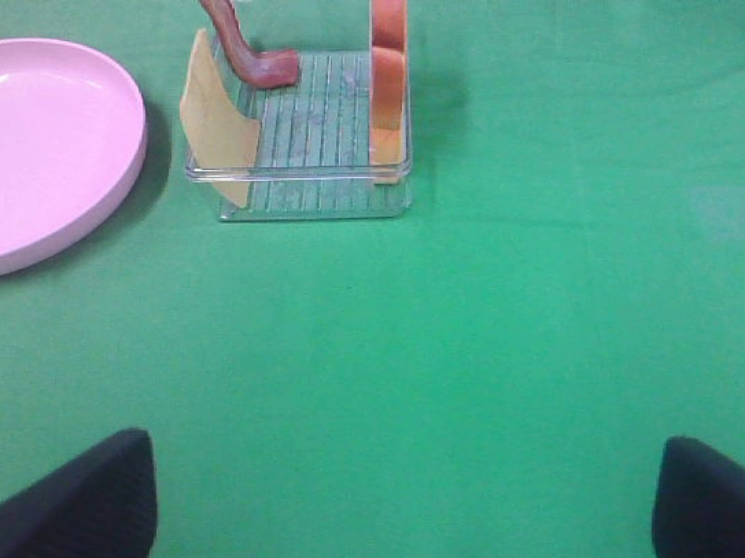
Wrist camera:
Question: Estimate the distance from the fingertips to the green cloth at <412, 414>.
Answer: 23.4cm

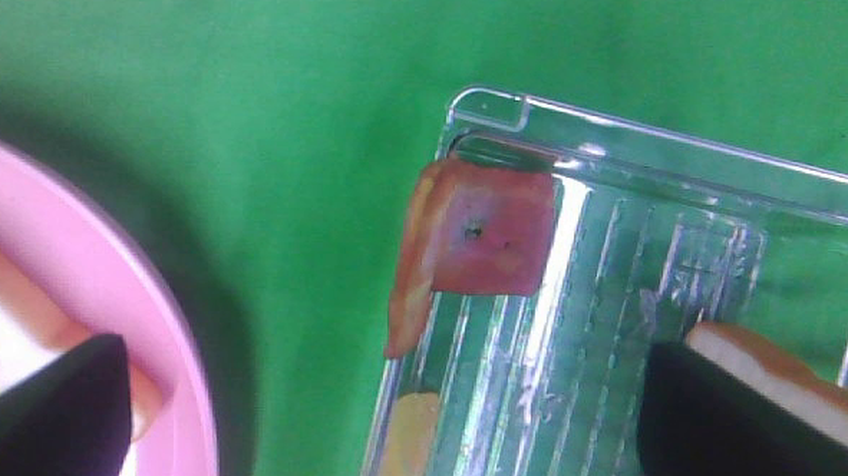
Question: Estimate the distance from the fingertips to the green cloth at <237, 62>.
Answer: 12.7cm

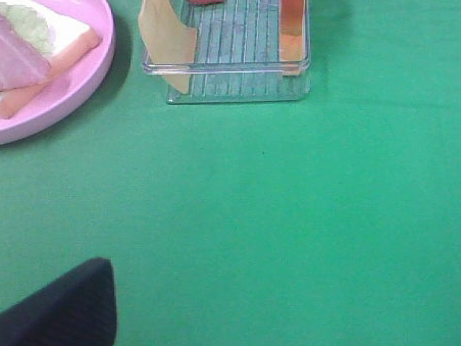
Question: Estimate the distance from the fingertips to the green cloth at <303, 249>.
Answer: 23.3cm

